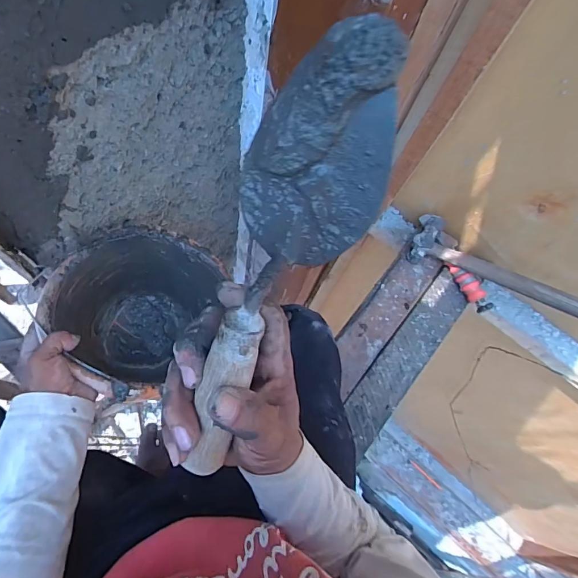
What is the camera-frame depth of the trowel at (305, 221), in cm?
24.9
